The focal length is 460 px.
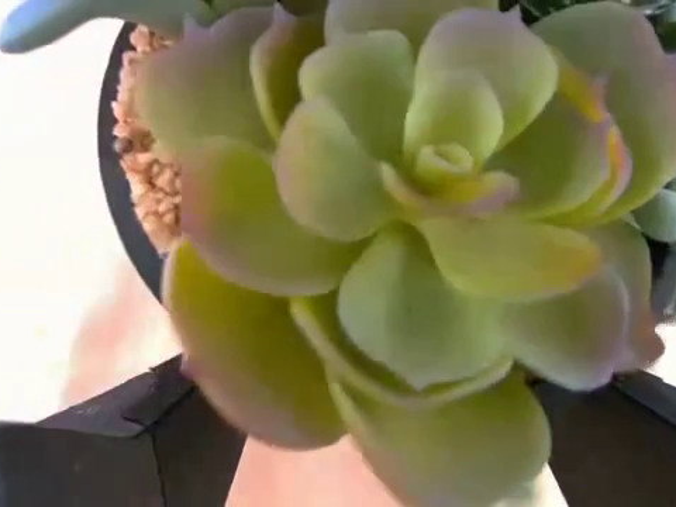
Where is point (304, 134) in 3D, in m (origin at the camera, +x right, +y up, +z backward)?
(-0.004, 0.015, -0.059)

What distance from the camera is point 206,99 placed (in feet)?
0.218

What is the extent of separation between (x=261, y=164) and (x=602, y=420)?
0.064 m

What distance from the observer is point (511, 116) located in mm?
64

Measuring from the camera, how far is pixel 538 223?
65 mm

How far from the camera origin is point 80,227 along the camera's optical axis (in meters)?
0.166

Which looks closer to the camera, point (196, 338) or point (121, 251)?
point (196, 338)

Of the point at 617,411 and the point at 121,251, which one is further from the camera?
the point at 121,251

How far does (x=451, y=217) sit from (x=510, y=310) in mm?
16

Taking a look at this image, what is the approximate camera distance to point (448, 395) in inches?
2.51

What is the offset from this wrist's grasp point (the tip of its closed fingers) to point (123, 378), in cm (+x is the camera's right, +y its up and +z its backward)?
(-8.0, -2.0, -3.7)

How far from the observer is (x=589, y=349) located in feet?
0.204

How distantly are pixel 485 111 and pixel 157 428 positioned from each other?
0.197ft

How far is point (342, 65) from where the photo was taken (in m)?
0.062

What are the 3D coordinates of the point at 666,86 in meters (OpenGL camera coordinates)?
(0.052, 0.026, -0.071)

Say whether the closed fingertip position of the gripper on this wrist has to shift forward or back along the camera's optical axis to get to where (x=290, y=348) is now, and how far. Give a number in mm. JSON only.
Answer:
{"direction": "back", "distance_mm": 41}

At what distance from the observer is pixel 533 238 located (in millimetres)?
63

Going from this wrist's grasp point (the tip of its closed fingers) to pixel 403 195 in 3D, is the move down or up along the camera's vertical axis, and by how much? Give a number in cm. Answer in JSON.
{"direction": "up", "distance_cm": 2.8}

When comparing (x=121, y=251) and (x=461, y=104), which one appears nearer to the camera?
(x=461, y=104)

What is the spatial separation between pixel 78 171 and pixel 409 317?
6.36 inches

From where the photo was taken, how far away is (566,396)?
0.079 m

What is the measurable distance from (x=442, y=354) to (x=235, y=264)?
3.1cm

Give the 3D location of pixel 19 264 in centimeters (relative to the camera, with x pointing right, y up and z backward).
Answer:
(-11.2, -0.4, -16.1)

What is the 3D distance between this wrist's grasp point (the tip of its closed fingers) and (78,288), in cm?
11.2
